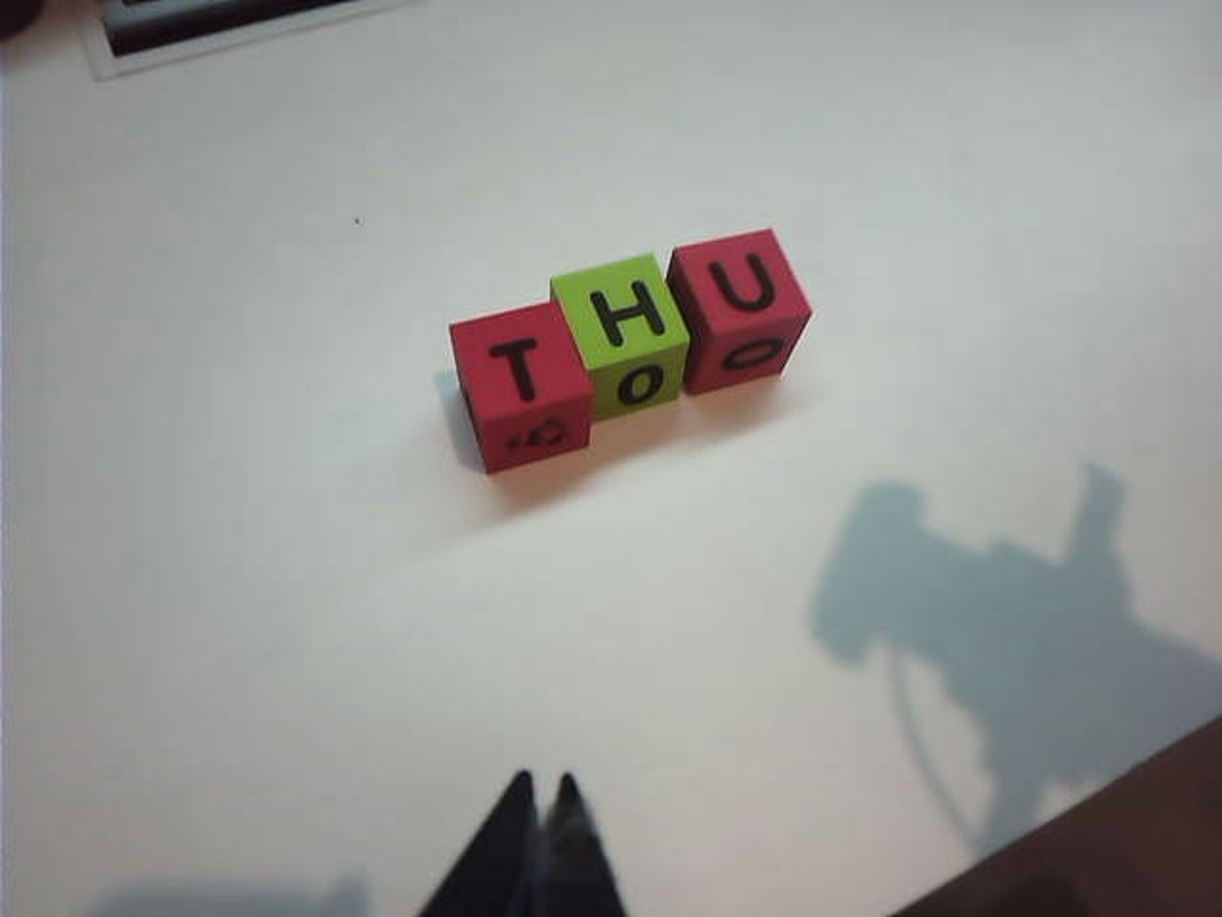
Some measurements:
Question: Express, in the camera's frame, the shift needed to bring the red block at (745, 306) to the location of the lime green block at (625, 323): left/right, up/down, forward/back. No need to be exact.
Answer: Left by 5 cm, down by 1 cm, back by 1 cm

Question: Imagine sliding the pinkish-red block at (527, 390) to where the lime green block at (625, 323) is: how far left/right, up/down and forward/back does it go, by the camera's axes? No need to be exact.
Answer: Right by 4 cm, up by 3 cm, forward by 2 cm

Question: Quick check: is the red block at (745, 306) too wide for fingers that open to 10 cm?
Answer: No

Question: Is the pinkish-red block at (527, 390) narrow enough to fit between fingers that open to 3 cm?
Answer: No

Question: Does the lime green block at (625, 323) span less than 3 cm in width?
Answer: No

